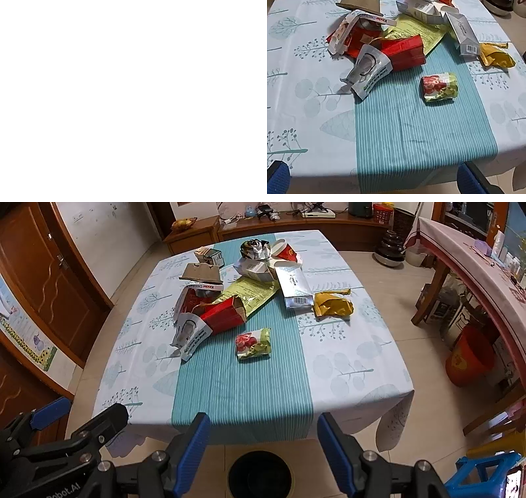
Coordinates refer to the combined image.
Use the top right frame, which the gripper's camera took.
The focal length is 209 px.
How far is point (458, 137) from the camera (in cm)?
30.5
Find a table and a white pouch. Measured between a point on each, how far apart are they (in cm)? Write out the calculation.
Table: pixel (290, 120), depth ≈ 32.3 cm
White pouch: pixel (366, 74), depth ≈ 33.6 cm
Difference in the image plane ≈ 14.5 cm
Depth difference = 33.6 - 32.3 = 1.3 cm
Distance = √(difference in the image plane² + depth difference²) = √(14.5² + 1.3²) = 14.6 cm
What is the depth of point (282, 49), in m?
0.41
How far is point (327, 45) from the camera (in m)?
0.41
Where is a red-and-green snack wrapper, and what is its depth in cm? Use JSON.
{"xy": [439, 87], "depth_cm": 32.8}
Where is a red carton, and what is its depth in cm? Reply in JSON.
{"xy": [404, 52], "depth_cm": 33.4}
